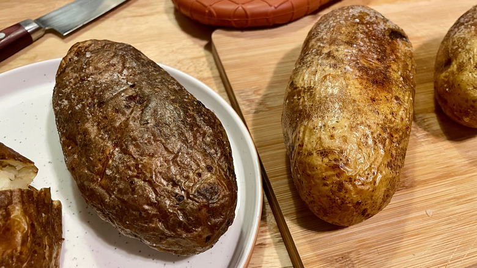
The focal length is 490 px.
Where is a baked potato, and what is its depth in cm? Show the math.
Position in the image: (350, 114)
Edge pixels: (339, 224), (361, 7)
Size in the image = √((361 - 339)² + (224 - 7)²) = 218 px
Real size ≈ 12.3 cm
Distance from the camera = focal length × real size / size in the image = 490 × 12.3 / 218 = 27.6 cm
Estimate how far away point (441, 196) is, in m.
0.31
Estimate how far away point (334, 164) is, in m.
0.26
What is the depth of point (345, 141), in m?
0.27
